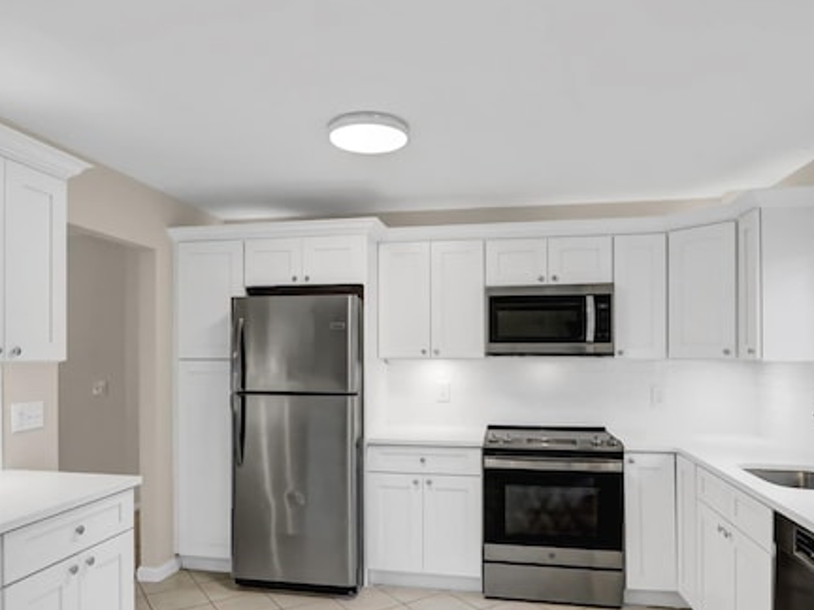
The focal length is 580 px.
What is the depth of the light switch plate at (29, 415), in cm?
260.2
